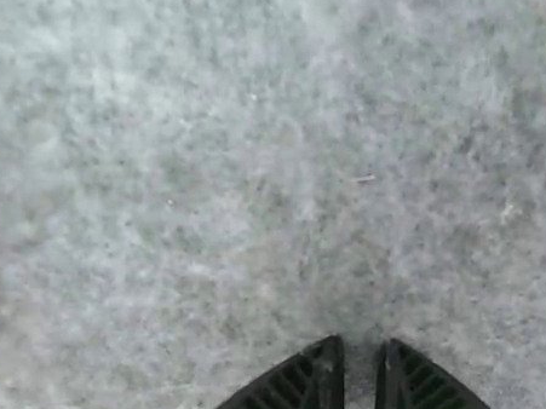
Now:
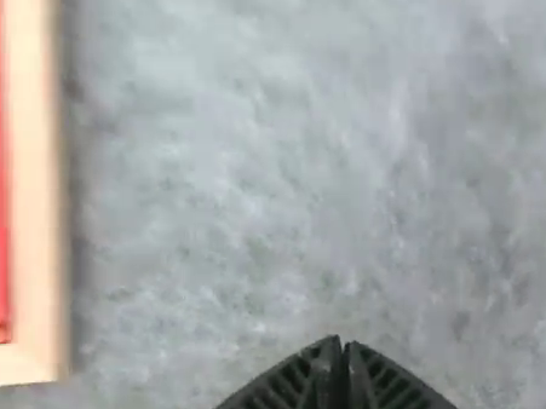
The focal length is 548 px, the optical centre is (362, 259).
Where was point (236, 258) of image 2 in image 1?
[157, 183]
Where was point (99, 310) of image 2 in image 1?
[8, 263]
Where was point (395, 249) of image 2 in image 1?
[371, 151]
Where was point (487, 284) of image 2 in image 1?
[506, 187]
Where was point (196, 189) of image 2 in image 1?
[86, 92]
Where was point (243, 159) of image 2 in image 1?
[141, 37]
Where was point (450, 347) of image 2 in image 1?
[454, 275]
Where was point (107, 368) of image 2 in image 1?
[35, 327]
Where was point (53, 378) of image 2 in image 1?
out of view
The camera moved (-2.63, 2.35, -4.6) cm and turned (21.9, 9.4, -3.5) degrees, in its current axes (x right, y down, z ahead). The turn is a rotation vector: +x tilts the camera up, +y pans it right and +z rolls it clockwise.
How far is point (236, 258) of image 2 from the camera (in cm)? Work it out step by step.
Match in image 1: (157, 183)
Lens distortion: small
Corrected for the turn = (157, 183) rotated by (-21.9, -9.4, 3.5) degrees = (40, 382)
Shift in x = 40 - 236 = -196 px
Pixels from centre = 40 - 362 = -322 px
Depth = (focal length × move right - pixels from centre × move ahead) / shift = (548 × (-2.63) - (-322) × (-4.6)) / (-196) = (-1441.24 - 1481.2) / (-196) = -2922.44 / (-196) = 14.9 cm
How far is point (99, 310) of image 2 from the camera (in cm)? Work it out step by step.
Match in image 1: (8, 263)
Lens distortion: small
Corrected for the turn = (8, 263) rotated by (-21.9, -9.4, 3.5) degrees = (-180, 470)
Shift in x = -180 - 99 = -279 px
Pixels from centre = -180 - 362 = -542 px
Depth = (focal length × move right - pixels from centre × move ahead) / shift = (548 × (-2.63) - (-542) × (-4.6)) / (-279) = (-1441.24 - 2493.2) / (-279) = -3934.44 / (-279) = 14.1 cm
